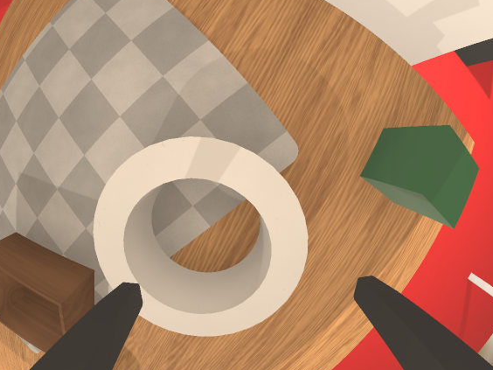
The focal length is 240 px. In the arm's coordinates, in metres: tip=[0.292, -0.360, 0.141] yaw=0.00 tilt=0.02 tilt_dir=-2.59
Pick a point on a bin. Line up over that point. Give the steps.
Bin: at (43, 279)
Where the gripper would land: (243, 231)
Gap right in the image ≈ -0.149 m
Gap up in the image ≈ -0.029 m
Image right, in the arm's axes = (cos(yaw), sin(yaw)) = (cos(0.00), sin(0.00)) = (1.000, 0.000)
Image up, in the arm's axes = (-sin(yaw), cos(yaw)) = (0.000, 1.000)
Move = gap right × image right + gap up × image up = -0.149 × (1.000, 0.000) + (-0.029) × (0.000, 1.000) = (-0.149, -0.029) m
Target = tip + move = (0.292, -0.360) + (-0.149, -0.029) = (0.143, -0.389) m
Distance to move = √((-0.149)² + (-0.029)²) = 0.152 m
Lined up before moving (within 0.02 m)? 0.152 ≥ 0.02, so no
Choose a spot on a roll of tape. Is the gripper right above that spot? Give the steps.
Roll of tape: at (179, 285)
Where the gripper would land: (243, 231)
Gap right in the image ≈ -0.042 m
Gap up in the image ≈ -0.028 m
Image right, in the arm's axes = (cos(yaw), sin(yaw)) = (cos(0.00), sin(0.00)) = (1.000, 0.000)
Image up, in the arm's axes = (-sin(yaw), cos(yaw)) = (0.000, 1.000)
Move = gap right × image right + gap up × image up = -0.042 × (1.000, 0.000) + (-0.028) × (0.000, 1.000) = (-0.042, -0.028) m
Target = tip + move = (0.292, -0.360) + (-0.042, -0.028) = (0.250, -0.388) m
Distance to move = √((-0.042)² + (-0.028)²) = 0.050 m
Lined up (within 0.02 m)? 0.050 ≥ 0.02, so no
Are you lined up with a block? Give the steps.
Block: at (423, 171)
Where the gripper would land: (243, 231)
Gap right in the image ≈ 0.091 m
Gap up in the image ≈ 0.052 m
Image right, in the arm's axes = (cos(yaw), sin(yaw)) = (cos(0.00), sin(0.00)) = (1.000, 0.000)
Image up, in the arm's axes = (-sin(yaw), cos(yaw)) = (0.000, 1.000)
Move = gap right × image right + gap up × image up = 0.091 × (1.000, 0.000) + 0.052 × (0.000, 1.000) = (0.091, 0.052) m
Target = tip + move = (0.292, -0.360) + (0.091, 0.052) = (0.383, -0.308) m
Distance to move = √(0.091² + 0.052²) = 0.105 m
Lined up (within 0.02 m)? 0.105 ≥ 0.02, so no
